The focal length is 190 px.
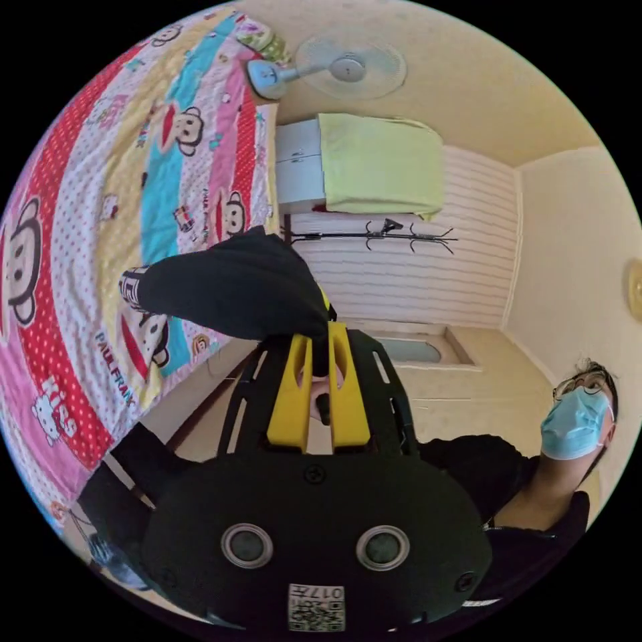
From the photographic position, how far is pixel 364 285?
222.4 cm

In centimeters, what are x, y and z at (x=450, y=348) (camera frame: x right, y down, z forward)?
(162.9, 25.5, 209.1)

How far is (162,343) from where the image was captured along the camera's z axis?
34.4 centimetres

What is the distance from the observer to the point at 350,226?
1787 millimetres

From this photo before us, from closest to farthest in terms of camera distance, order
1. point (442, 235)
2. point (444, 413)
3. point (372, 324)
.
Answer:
1. point (444, 413)
2. point (442, 235)
3. point (372, 324)

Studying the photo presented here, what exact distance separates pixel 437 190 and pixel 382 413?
2.106 meters

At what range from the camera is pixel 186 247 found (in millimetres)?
387

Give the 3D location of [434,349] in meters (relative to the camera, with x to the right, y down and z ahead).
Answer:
(1.396, 0.267, 2.125)

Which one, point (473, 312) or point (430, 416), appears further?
point (473, 312)

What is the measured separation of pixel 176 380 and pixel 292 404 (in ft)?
1.632

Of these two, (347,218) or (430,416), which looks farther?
(347,218)

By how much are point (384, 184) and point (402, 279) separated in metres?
1.104

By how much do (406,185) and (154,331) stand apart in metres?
1.992

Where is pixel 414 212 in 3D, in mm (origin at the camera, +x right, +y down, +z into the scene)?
(891, -1131, 1518)

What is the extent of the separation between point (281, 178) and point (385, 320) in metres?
2.026

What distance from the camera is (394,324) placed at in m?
2.424

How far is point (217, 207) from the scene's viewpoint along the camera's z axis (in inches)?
17.84

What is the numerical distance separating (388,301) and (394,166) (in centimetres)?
152.8

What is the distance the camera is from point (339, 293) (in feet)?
7.623

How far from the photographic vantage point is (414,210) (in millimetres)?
1507

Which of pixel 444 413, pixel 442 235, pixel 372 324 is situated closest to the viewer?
pixel 444 413

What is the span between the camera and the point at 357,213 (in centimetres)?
167.1

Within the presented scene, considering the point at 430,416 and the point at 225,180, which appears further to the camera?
the point at 430,416
